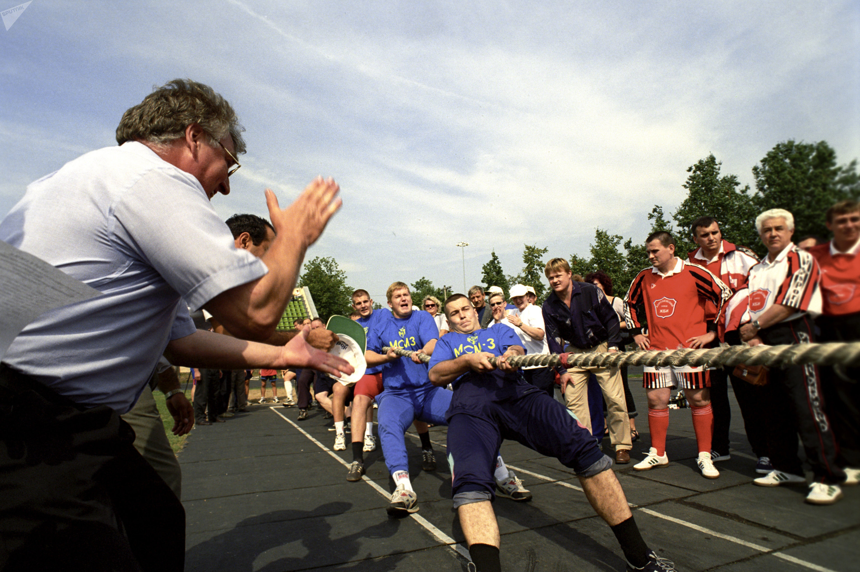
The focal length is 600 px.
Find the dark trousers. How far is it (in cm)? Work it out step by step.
Pixel: (798, 410)
Edges: (784, 323), (817, 481)
Apparent size = sqrt((817 - 784)**2 + (481 - 323)**2) = 161 px
Real size ~ 91.0 cm
Depth = focal length * real size / apparent size = 600 * 91.0 / 161 = 339.1 cm
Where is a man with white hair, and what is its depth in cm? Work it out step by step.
Pixel: (790, 384)
Edges: (772, 211), (811, 502)
Apparent size = sqrt((811 - 772)**2 + (502 - 211)**2) = 294 px
Real size ~ 165.2 cm
Depth = focal length * real size / apparent size = 600 * 165.2 / 294 = 337.1 cm
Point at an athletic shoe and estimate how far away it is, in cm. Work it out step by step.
Pixel: (778, 479)
Edges: (752, 480), (805, 478)
Apparent size = sqrt((805 - 752)**2 + (480 - 478)**2) = 53 px
Real size ~ 32.2 cm
Depth = focal length * real size / apparent size = 600 * 32.2 / 53 = 364.5 cm
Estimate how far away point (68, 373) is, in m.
4.13
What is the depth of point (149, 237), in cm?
407.0
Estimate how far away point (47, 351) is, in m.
4.03
